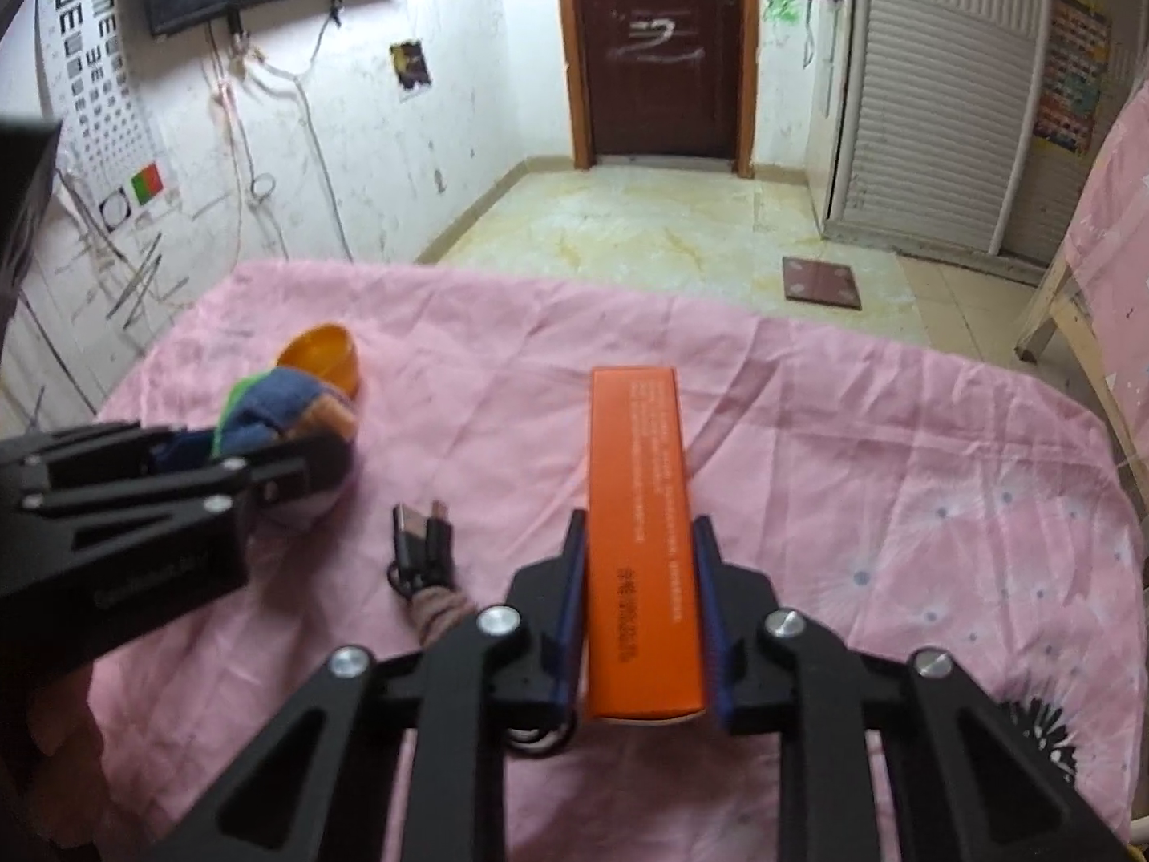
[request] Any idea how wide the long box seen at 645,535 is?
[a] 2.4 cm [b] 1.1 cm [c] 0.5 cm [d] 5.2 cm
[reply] a
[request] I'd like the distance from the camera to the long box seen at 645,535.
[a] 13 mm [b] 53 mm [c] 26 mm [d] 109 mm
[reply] d
